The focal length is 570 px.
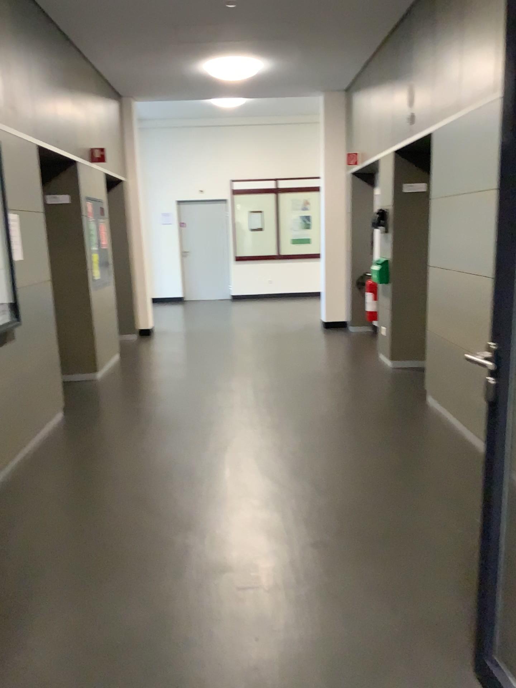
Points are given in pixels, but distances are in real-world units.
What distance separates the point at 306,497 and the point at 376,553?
613 mm

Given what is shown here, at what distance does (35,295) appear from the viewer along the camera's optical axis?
13.3 feet

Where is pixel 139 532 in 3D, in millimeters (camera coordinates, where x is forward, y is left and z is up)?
(2752, 574, -915)

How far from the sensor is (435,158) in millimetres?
4129

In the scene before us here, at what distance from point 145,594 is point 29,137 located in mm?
3345

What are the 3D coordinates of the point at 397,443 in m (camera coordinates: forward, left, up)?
(3.78, -0.91, -0.67)

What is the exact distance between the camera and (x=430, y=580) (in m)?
2.33

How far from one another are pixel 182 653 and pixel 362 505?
1.30m

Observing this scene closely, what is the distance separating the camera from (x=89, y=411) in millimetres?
4613

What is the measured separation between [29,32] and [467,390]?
3.85 meters

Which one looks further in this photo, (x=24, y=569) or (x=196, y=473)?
(x=196, y=473)

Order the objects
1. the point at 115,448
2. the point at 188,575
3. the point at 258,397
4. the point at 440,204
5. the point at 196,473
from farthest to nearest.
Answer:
1. the point at 258,397
2. the point at 440,204
3. the point at 115,448
4. the point at 196,473
5. the point at 188,575

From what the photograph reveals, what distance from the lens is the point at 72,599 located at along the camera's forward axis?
227 cm

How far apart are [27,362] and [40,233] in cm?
93

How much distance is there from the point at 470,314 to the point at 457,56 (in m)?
1.67

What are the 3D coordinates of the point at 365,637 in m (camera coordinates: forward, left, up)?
(2.01, -0.37, -1.04)

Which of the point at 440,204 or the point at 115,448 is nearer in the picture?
the point at 115,448

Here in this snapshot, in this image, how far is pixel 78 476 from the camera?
3.42 metres

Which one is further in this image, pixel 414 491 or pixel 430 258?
pixel 430 258

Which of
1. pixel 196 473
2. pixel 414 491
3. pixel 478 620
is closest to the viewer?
pixel 478 620

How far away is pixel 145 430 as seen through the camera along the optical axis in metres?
4.17

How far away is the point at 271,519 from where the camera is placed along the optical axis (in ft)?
9.35

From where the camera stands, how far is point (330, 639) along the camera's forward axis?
2002 mm
